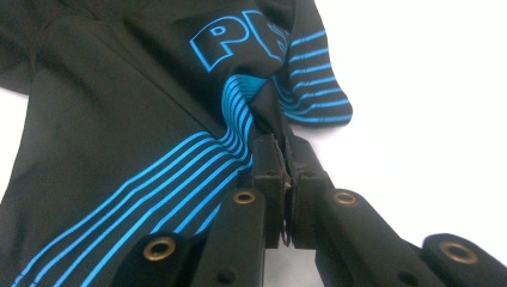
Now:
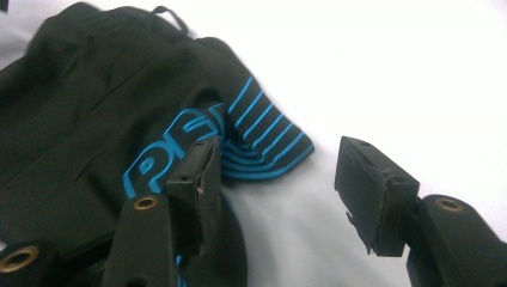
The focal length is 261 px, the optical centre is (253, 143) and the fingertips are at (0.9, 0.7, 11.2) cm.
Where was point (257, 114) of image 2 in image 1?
[314, 63]
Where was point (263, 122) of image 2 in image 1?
[315, 73]
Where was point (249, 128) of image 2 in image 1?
[300, 69]
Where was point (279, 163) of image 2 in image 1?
[315, 111]
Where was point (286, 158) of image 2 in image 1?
[322, 111]
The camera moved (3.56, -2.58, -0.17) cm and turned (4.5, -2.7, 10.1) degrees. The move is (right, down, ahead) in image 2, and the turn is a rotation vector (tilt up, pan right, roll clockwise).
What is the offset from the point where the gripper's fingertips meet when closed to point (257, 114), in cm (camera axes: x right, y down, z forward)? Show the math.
Same point in image 1: (314, 63)
Lens distortion: small
Corrected for the turn = (314, 63) rotated by (-4.5, 2.7, -10.1) degrees = (312, 74)
Parallax in x = 312 - 257 = 55 px
Pixels from centre = 312 - 253 = 59 px
Depth = (focal length * move right - pixels from centre * move ahead) / parallax = (261 * 3.56 - 59 * (-0.17)) / 55 = (929.16 - (-10.03)) / 55 = 939.19 / 55 = 17.1 cm
Right of the camera = (x - centre x) * depth / focal length = (257 - 253) * 17.1 / 261 = 0.3 cm
Down from the camera = (y - centre y) * depth / focal length = (114 - 143) * 17.1 / 261 = -1.9 cm
Offset = (right, down, depth) - fingertips = (0.3, -1.9, 17.1) - (0.9, 0.7, 11.2) = (-0.6, -2.6, 5.9) cm
Between the fingers? no
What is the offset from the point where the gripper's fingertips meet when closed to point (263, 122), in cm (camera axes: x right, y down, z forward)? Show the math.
Same point in image 1: (315, 73)
Lens distortion: small
Corrected for the turn = (315, 73) rotated by (-4.5, 2.7, -10.1) degrees = (315, 83)
Parallax in x = 315 - 263 = 52 px
Pixels from centre = 315 - 253 = 62 px
Depth = (focal length * move right - pixels from centre * move ahead) / parallax = (261 * 3.56 - 62 * (-0.17)) / 52 = (929.16 - (-10.54)) / 52 = 939.7 / 52 = 18.1 cm
Right of the camera = (x - centre x) * depth / focal length = (263 - 253) * 18.1 / 261 = 0.7 cm
Down from the camera = (y - centre y) * depth / focal length = (122 - 143) * 18.1 / 261 = -1.5 cm
Offset = (right, down, depth) - fingertips = (0.7, -1.5, 18.1) - (0.9, 0.7, 11.2) = (-0.2, -2.2, 6.9) cm
Between the fingers? no
